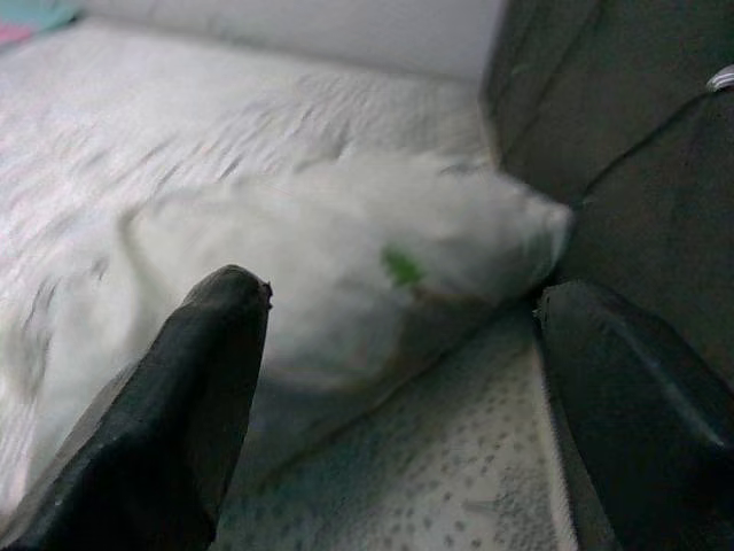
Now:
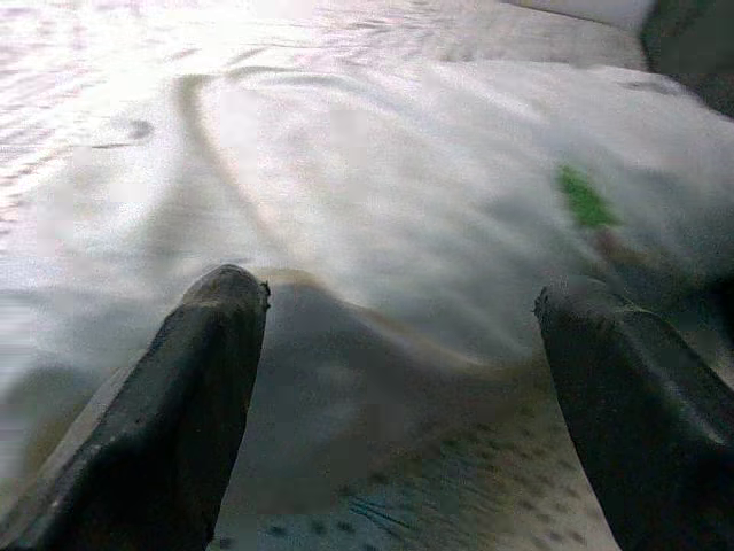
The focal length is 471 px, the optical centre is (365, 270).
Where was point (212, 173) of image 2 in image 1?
[156, 294]
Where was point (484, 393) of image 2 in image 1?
[350, 400]
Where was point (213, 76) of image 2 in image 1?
[140, 207]
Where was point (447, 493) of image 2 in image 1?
[344, 472]
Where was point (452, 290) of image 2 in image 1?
[316, 341]
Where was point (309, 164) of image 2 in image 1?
hidden
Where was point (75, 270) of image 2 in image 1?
[91, 372]
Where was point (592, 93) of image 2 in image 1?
[411, 182]
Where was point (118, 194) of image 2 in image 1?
[102, 320]
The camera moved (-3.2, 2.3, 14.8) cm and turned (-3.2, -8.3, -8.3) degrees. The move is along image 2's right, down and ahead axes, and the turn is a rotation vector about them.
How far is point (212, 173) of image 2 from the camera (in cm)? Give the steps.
In image 1: (156, 294)
Lens distortion: small
Without the rotation = (156, 294) rotated by (3.2, 8.3, 8.3) degrees = (234, 243)
Parallax in y = 243 - 173 = 70 px
Pixels from centre = 243 - 270 = -27 px
Depth = (focal length · move down - pixels from centre · move ahead) / parallax = (471 · 2.3 - (-27) · 14.8) / 70 = (1083.3 - (-399.6)) / 70 = 1482.9 / 70 = 21.2 cm
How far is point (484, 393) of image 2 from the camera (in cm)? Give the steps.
In image 1: (350, 400)
Lens distortion: small
Without the rotation = (350, 400) rotated by (3.2, 8.3, 8.3) degrees = (401, 374)
Parallax in x = 401 - 484 = -83 px
Pixels from centre = 401 - 365 = 36 px
Depth = (focal length · move right - pixels from centre · move ahead) / parallax = (471 · (-3.2) - 36 · 14.8) / (-83) = (-1507.2 - 532.8) / (-83) = -2040 / (-83) = 24.6 cm
